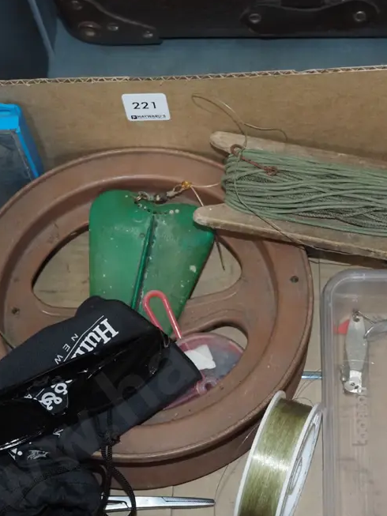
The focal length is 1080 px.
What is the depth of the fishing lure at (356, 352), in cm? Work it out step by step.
Edges: (356, 311), (354, 393)
Physical span ~ 4.9 cm
Span in pixels = sqrt((356 - 354)**2 + (393 - 311)**2) = 82 px
Depth = focal length * physical span / span in pixels = 1080 * 4.9 / 82 = 64.5 cm
